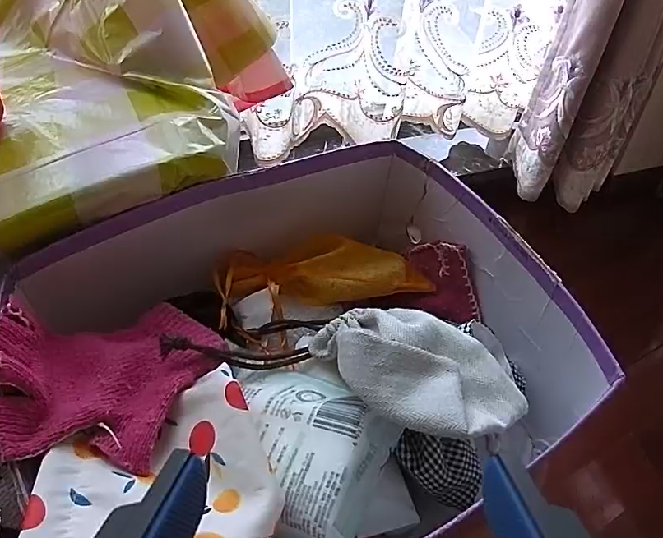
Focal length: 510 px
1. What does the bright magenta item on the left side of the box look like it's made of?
It looks like knitted or woven yarn.
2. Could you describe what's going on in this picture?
An open box with a purple rim holds a jumble of fabric pouches, cloths and a printed plastic packet. Behind it are a shiny green and white checked covering and patterned curtains with light coming through. Two blue-grey gripper fingers reach in from the bottom edge.
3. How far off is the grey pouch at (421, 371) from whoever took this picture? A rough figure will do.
It's roughly 10in from the lens.
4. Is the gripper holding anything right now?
Nothing that I can see
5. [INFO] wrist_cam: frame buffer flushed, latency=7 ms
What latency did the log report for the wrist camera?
7 ms
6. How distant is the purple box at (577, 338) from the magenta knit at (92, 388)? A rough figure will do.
~11in
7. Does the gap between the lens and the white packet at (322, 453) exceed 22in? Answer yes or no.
no
